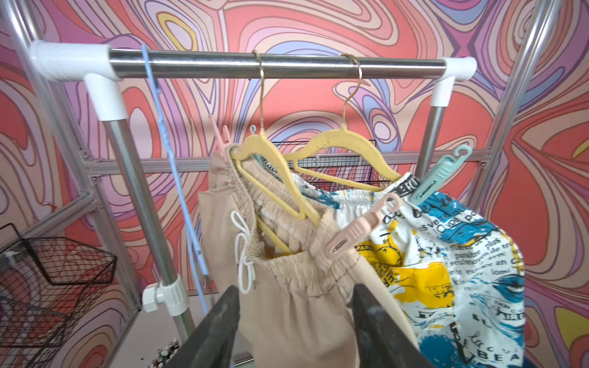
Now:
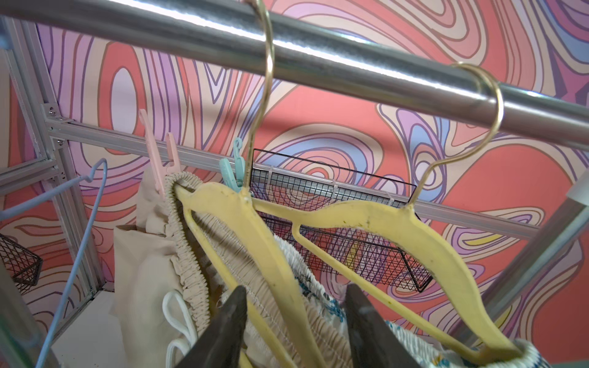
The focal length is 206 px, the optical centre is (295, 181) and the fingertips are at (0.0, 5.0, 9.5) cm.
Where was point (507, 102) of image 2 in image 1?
[363, 65]
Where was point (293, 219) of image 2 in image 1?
[291, 160]
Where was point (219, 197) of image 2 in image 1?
[252, 143]
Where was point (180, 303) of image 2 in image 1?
[239, 216]
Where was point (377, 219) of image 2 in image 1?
[332, 139]
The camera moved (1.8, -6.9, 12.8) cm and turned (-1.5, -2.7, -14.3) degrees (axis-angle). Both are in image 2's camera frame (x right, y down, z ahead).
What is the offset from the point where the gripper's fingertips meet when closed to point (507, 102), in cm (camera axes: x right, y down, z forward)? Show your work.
Match in image 1: (363, 65)
Lens distortion: small
Without the rotation = (363, 65) rotated by (1.5, 2.7, 14.3) degrees = (403, 78)
Parallax in x = 403 − 507 = -104 px
Pixels from centre = 403 − 295 = 108 px
Depth = (focal length × move right − pixels from centre × move ahead) ÷ parallax = (206 × 1.8 − 108 × 12.8) ÷ (-104) = (370.8 − 1382.4) ÷ (-104) = -1011.6 ÷ (-104) = 9.7 cm
Right of the camera ≈ 10.0 cm
Down from the camera ≈ -3.5 cm
From the fingertips = (right, down, depth) − fingertips = (10.0, -3.5, 9.7) − (0.0, 5.0, 9.5) = (10.0, -8.5, 0.2) cm
Between the fingers? no
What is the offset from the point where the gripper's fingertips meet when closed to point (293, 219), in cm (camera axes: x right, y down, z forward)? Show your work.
Match in image 1: (291, 160)
Lens distortion: small, but non-square pixels can throw off triangulation
Depth by eye ≈ 18.2 cm
Right of the camera ≈ -0.2 cm
Down from the camera ≈ 3.2 cm
From the fingertips = (right, down, depth) − fingertips = (-0.2, 3.2, 18.2) − (0.0, 5.0, 9.5) = (-0.2, -1.8, 8.7) cm
Between the fingers? no
